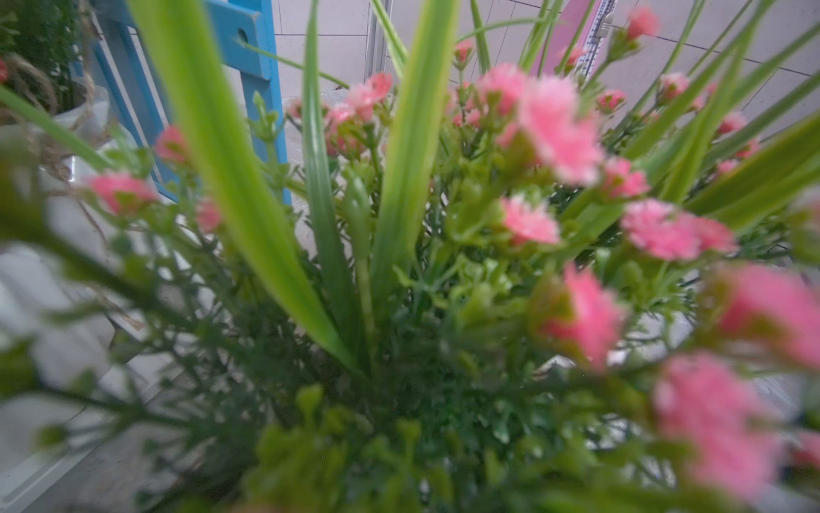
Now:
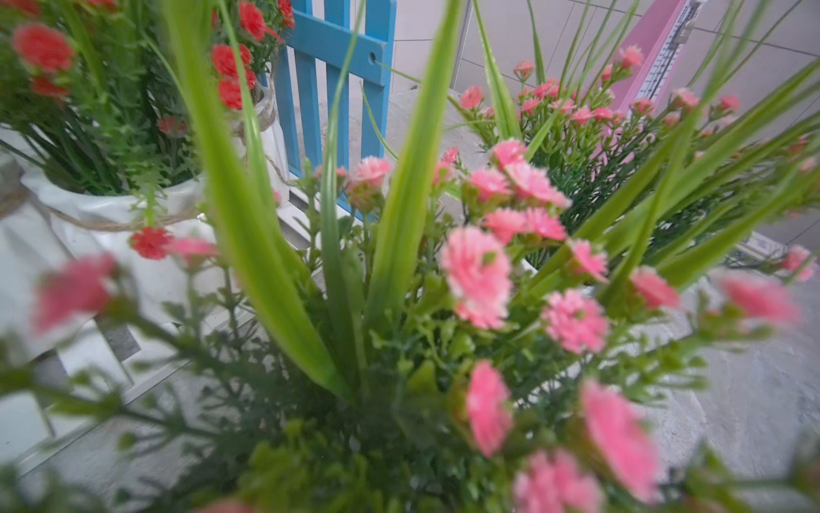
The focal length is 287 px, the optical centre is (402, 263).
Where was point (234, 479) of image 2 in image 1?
on the gripper
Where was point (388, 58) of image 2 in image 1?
[267, 40]
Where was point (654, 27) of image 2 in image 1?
[575, 20]
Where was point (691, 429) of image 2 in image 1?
hidden
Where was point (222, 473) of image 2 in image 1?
on the gripper
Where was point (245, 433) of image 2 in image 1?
on the gripper
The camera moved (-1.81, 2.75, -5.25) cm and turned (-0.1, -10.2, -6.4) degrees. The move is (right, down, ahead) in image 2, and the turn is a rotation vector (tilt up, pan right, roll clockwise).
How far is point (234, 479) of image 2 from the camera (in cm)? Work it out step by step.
Same point in image 1: it moves with the camera, so can't triangulate
Depth by eye ≈ 6.9 cm
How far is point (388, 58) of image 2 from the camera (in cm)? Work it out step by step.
Same point in image 1: (267, 40)
Lens distortion: small, but non-square pixels can throw off triangulation
Depth by eye ≈ 19.6 cm
